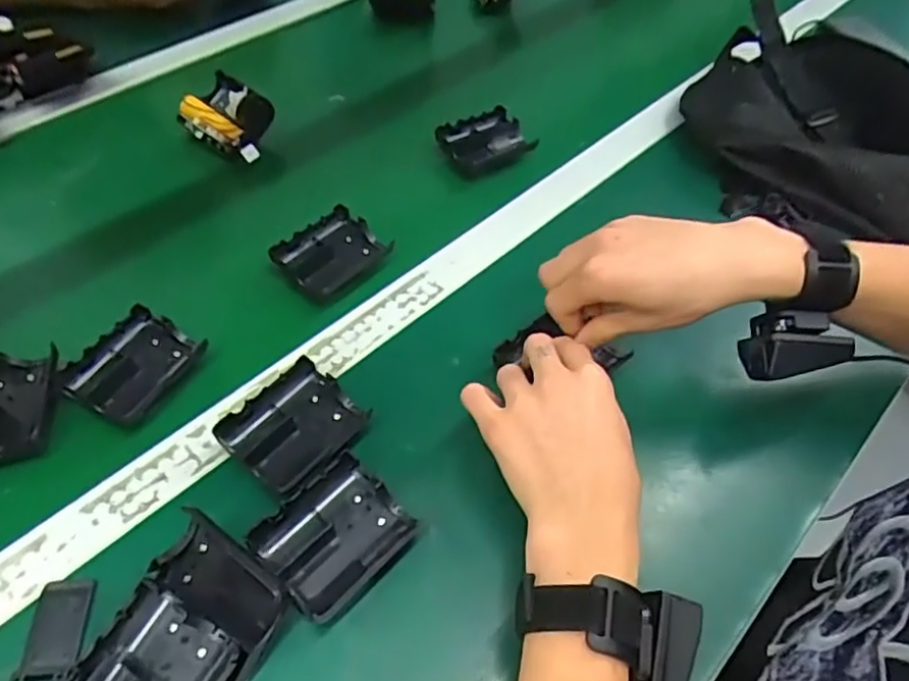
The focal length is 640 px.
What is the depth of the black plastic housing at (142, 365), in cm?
45.5
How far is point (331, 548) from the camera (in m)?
0.363
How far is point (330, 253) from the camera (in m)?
0.520
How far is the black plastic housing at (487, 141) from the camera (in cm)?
63.3
